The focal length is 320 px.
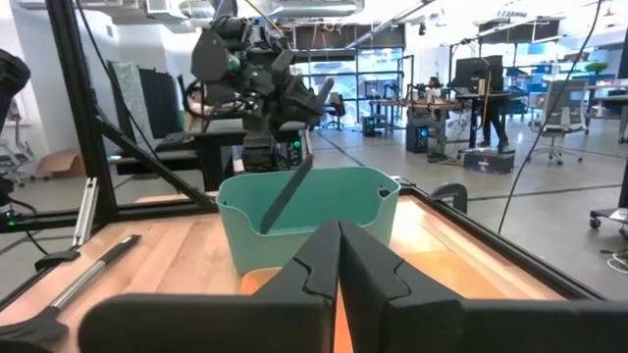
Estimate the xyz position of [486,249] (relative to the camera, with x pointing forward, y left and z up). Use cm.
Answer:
(51.1, -28.4, -11.6)

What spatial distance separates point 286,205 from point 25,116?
4.962 metres

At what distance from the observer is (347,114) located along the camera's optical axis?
573.6 cm

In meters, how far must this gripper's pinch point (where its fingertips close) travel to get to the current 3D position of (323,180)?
0.500

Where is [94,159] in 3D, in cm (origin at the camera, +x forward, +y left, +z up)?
(66.0, 45.4, 3.9)

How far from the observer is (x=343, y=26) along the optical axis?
17.816 feet

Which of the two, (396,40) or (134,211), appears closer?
(134,211)

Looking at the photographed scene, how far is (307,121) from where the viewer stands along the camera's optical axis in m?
0.580

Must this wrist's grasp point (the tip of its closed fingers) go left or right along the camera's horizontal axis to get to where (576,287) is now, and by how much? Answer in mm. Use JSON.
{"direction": "right", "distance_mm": 317}

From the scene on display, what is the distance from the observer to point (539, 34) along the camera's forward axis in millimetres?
4976

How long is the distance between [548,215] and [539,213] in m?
0.063

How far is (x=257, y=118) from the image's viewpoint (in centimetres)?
54.4

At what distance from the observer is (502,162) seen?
3688 millimetres

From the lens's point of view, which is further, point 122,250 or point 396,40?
point 396,40

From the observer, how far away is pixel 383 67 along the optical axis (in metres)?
5.525

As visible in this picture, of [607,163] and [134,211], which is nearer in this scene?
[134,211]

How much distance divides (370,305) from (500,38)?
633.1cm

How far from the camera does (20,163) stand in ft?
12.982

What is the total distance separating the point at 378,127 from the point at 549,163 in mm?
2626

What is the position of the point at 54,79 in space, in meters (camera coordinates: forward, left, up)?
(4.230, 3.461, 1.325)

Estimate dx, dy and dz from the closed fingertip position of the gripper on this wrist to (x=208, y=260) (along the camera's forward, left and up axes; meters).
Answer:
(0.412, 0.180, -0.117)

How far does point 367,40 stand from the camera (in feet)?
17.913

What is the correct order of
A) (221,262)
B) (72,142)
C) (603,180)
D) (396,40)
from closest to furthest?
(221,262) < (603,180) < (72,142) < (396,40)

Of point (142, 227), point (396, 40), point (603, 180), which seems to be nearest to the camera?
point (142, 227)

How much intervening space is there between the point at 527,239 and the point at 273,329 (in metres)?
2.642

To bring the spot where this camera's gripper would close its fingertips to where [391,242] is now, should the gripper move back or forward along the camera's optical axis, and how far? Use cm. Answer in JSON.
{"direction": "forward", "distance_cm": 44.0}

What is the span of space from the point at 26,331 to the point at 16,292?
5.59 inches
